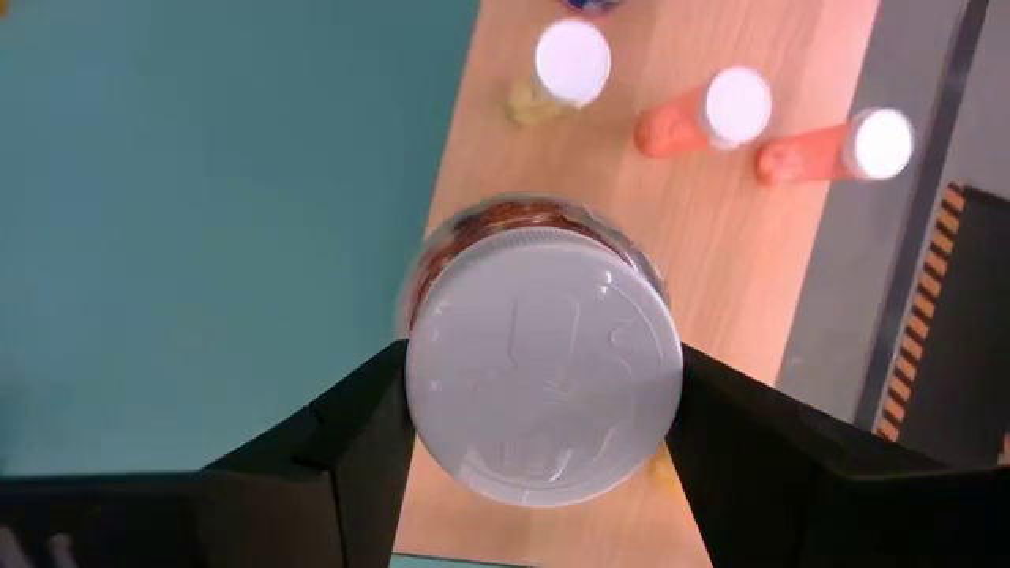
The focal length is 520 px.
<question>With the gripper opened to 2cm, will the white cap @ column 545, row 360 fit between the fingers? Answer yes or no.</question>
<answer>no</answer>
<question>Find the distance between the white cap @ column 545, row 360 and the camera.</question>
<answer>Depth: 8.7cm.</answer>
